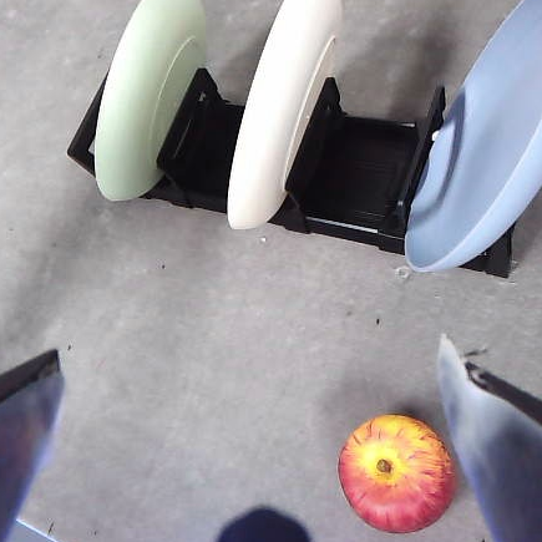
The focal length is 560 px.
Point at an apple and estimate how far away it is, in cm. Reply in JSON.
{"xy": [396, 465], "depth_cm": 34.7}
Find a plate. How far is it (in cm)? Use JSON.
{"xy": [512, 115], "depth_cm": 38.5}
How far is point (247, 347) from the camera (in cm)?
47.8
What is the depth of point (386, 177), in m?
0.480
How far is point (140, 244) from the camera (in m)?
0.563
